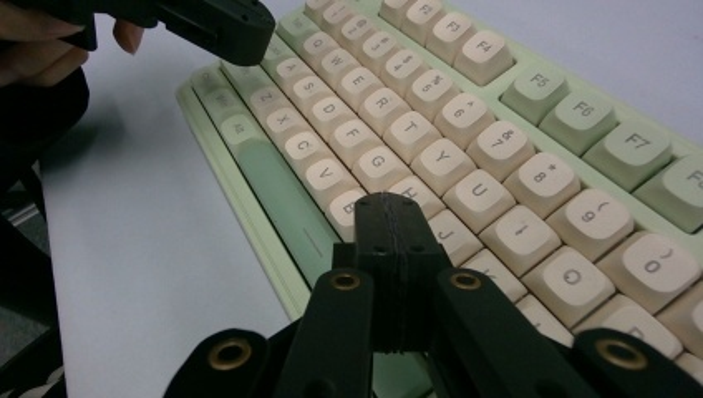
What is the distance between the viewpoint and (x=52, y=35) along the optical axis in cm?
14.2

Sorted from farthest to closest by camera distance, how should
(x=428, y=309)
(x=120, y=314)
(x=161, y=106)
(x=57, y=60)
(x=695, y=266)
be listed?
(x=161, y=106)
(x=57, y=60)
(x=120, y=314)
(x=695, y=266)
(x=428, y=309)

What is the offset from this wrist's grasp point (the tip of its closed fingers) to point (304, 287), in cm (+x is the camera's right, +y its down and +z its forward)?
(-2.5, 2.4, 1.2)

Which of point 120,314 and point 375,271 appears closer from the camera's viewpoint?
point 375,271

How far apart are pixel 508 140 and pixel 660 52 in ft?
0.395

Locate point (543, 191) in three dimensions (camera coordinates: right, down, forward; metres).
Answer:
(0.062, -0.002, 0.115)

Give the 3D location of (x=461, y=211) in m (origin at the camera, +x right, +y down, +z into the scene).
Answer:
(0.038, 0.004, 0.124)

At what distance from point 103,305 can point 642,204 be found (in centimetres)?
21.6

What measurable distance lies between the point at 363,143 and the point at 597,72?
12.9 cm

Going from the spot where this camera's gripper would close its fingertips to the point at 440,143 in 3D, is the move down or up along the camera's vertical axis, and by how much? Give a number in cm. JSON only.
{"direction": "up", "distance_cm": 2.7}

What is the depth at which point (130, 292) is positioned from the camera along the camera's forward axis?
6.49 inches

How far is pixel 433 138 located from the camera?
13.9cm

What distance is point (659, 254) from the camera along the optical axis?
0.321 ft

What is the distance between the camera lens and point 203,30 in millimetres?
140

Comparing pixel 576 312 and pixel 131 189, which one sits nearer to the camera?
pixel 576 312

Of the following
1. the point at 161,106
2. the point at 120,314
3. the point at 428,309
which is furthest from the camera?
the point at 161,106

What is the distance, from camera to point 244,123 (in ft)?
0.547

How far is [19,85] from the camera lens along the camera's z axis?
18.4 centimetres

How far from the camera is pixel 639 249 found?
0.100 metres

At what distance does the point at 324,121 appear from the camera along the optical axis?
0.509 feet

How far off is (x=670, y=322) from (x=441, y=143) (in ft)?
0.274

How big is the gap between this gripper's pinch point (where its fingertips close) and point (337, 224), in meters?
0.022

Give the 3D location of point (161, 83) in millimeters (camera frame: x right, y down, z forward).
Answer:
(-129, -79, 245)

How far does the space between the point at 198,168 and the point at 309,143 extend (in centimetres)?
8.1

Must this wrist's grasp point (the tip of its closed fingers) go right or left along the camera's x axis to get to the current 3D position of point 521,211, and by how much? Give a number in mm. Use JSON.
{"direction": "right", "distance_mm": 46}

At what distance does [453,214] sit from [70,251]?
19.1 cm

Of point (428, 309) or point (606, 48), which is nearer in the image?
point (428, 309)
